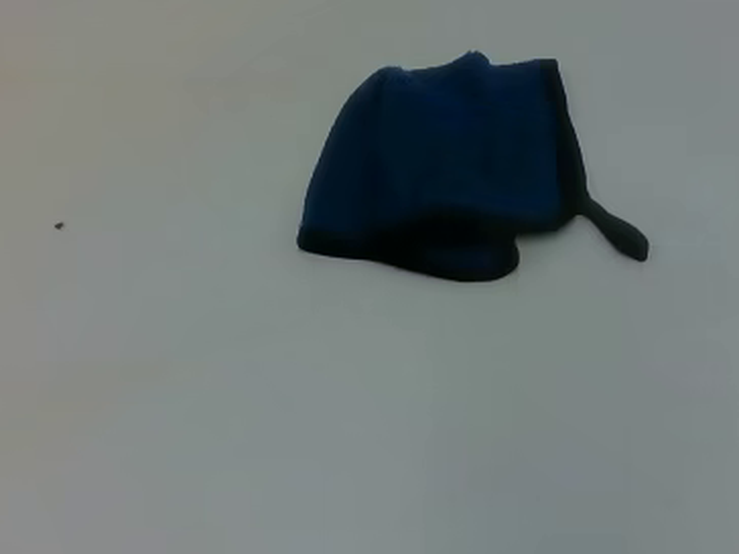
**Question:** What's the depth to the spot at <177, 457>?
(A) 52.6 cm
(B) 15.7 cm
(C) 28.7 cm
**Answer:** (A) 52.6 cm

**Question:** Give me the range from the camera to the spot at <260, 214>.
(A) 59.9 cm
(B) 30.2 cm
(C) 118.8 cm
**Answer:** (A) 59.9 cm

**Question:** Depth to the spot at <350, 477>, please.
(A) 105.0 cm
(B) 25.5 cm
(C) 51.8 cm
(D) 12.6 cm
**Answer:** (C) 51.8 cm

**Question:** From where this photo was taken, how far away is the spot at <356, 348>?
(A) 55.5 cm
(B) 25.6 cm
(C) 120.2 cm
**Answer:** (A) 55.5 cm

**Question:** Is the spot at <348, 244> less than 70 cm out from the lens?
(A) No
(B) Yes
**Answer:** (B) Yes

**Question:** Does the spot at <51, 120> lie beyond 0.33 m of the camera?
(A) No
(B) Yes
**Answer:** (B) Yes

